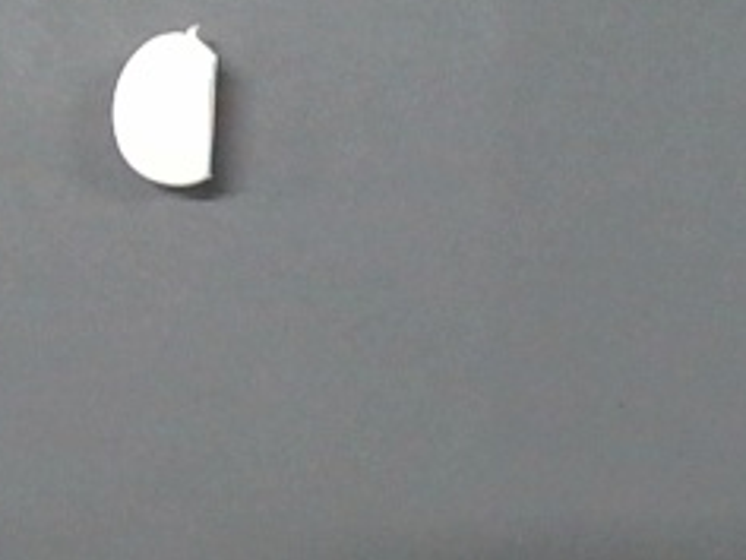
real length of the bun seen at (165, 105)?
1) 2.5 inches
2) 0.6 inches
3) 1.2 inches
1

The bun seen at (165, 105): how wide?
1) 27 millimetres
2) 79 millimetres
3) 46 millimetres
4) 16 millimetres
3

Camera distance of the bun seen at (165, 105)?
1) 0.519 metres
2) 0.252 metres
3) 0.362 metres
1

